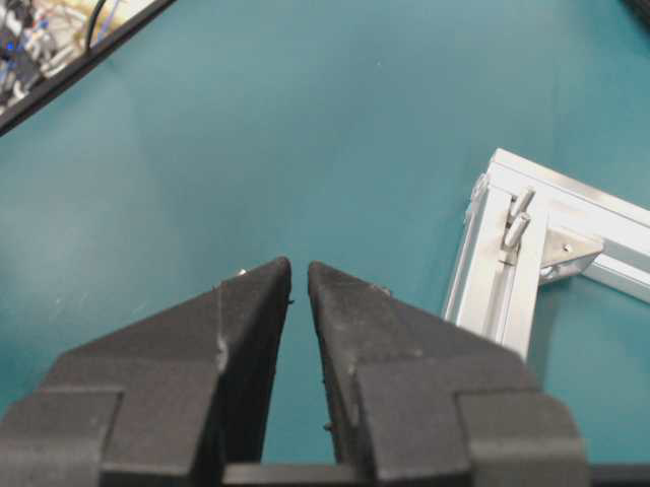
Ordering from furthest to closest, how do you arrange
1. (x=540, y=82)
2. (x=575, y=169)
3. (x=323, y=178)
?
(x=540, y=82) > (x=575, y=169) > (x=323, y=178)

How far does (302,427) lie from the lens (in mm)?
247

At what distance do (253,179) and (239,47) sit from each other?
0.112 m

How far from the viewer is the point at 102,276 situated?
0.268m

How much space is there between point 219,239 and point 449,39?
0.253 m

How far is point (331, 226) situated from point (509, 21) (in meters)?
0.274

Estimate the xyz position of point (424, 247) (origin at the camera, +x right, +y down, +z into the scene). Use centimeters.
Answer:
(5.0, -0.3, 31.9)

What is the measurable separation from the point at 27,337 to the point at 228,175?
121 millimetres

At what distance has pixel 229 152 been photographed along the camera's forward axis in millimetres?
331

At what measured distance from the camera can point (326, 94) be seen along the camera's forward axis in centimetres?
38.1

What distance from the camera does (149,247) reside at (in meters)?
0.282

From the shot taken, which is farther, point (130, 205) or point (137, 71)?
point (137, 71)

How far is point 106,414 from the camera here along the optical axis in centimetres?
6.9

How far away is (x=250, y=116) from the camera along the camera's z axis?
0.353 meters

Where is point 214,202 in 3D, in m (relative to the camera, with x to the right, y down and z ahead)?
(-0.049, -0.024, 0.307)

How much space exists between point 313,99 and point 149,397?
32.1cm

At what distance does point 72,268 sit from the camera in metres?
0.267

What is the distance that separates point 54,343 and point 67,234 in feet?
0.175

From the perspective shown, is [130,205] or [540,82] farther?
[540,82]

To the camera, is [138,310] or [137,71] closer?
[138,310]

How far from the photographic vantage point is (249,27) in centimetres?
40.8

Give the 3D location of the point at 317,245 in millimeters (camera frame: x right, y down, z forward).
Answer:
(-2, -4, 305)

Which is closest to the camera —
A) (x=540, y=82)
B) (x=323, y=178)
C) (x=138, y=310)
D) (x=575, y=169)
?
(x=138, y=310)
